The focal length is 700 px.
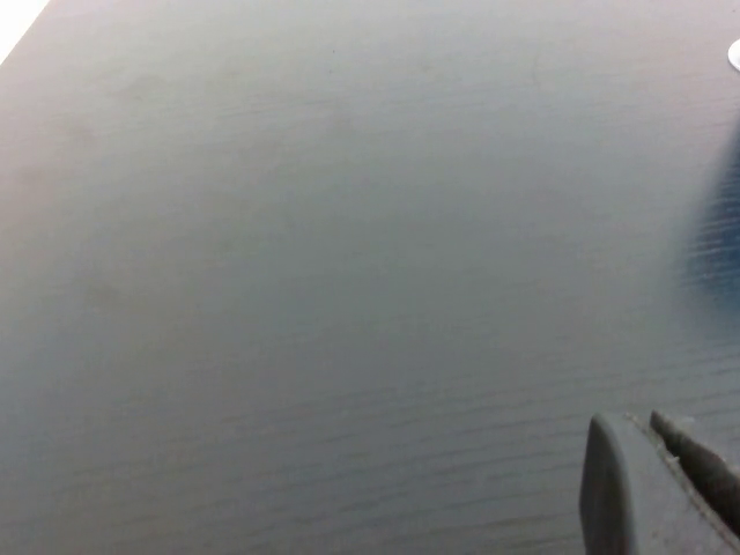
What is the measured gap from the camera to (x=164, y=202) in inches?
9.53

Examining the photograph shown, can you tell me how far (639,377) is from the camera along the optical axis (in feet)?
0.531

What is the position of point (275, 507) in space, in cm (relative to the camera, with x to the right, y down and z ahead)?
(-2.0, 4.6, 14.6)

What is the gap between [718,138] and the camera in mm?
242

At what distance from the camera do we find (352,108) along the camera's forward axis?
28.7 centimetres

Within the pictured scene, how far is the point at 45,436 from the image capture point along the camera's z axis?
0.166m

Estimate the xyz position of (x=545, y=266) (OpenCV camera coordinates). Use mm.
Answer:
(48, -5, 196)

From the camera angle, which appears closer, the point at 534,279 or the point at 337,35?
the point at 534,279

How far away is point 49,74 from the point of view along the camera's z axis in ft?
1.142

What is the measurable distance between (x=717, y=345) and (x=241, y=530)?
116 millimetres

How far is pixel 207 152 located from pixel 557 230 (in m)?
0.137

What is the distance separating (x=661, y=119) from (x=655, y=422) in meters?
0.177

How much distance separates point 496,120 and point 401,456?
15.8 centimetres

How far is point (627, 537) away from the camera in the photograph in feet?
0.242

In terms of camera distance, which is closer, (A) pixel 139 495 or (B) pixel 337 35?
(A) pixel 139 495

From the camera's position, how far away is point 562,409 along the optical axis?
0.157 meters

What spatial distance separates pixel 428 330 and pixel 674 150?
11.8cm

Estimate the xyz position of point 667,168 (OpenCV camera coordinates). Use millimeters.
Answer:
(95, -38, 230)

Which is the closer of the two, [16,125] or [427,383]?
[427,383]

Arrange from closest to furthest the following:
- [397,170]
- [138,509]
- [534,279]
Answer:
[138,509] < [534,279] < [397,170]

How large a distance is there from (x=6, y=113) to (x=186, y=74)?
8.0 cm

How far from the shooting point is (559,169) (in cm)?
23.6

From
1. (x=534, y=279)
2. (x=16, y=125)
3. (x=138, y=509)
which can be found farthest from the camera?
(x=16, y=125)
